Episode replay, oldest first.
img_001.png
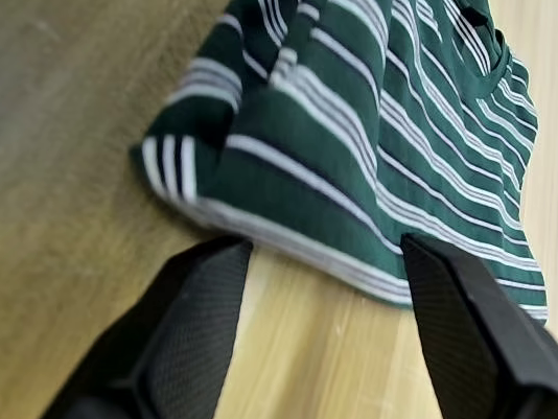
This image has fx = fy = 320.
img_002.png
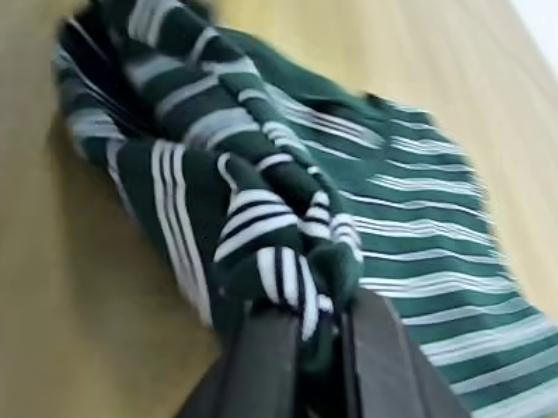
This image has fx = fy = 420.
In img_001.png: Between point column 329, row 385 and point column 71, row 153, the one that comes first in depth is point column 71, row 153.
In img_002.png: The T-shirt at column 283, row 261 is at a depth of 7.9 centimetres.
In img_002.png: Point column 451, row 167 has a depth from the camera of 33.3 centimetres.
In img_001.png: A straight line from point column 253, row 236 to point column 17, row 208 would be 6.0 centimetres long.
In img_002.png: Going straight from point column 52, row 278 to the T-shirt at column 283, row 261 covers 11.7 centimetres.
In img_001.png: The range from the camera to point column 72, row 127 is 9.2 centimetres.
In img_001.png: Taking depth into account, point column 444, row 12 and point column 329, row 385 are 23.2 centimetres apart.
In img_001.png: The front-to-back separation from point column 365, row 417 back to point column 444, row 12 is 5.8 centimetres.
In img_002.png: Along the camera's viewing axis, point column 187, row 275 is 13.5 centimetres out.
